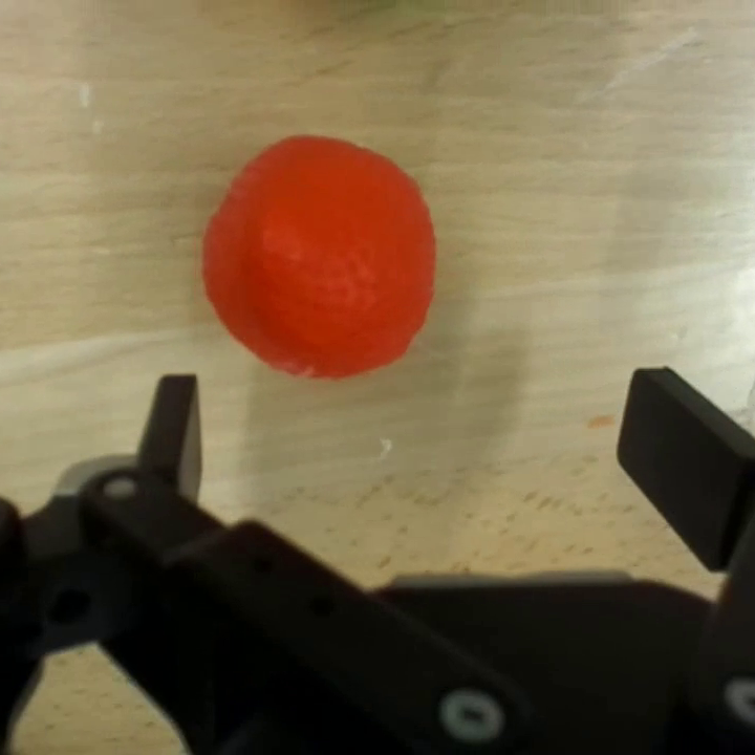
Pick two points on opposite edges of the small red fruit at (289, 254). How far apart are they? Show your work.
Physical size ≈ 4.4 cm
Opposite edges: (203, 247), (435, 267)
Size in the image = sqrt((435 - 203)^2 + (267 - 247)^2) = 233 px
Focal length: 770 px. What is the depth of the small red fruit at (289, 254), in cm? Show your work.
Distance = focal length * physical size / size in the image = 770 * 4.4 / 233 = 14.5 cm
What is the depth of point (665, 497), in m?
0.140
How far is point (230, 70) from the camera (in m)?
0.161
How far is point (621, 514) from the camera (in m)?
0.181
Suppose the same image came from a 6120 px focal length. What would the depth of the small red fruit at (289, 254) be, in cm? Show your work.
Distance = focal length * physical size / size in the image = 6120 * 4.4 / 233 = 115.6 cm
